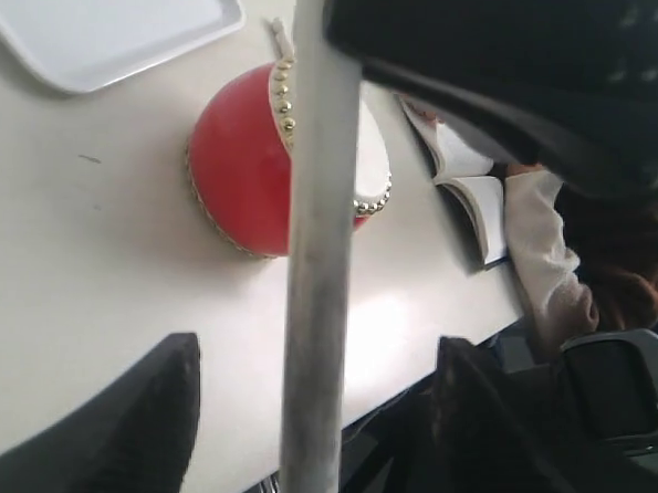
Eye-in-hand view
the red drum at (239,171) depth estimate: 0.34 metres
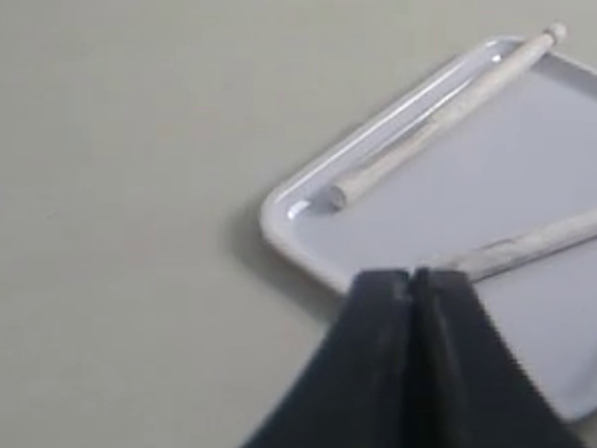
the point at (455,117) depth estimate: 0.59 metres
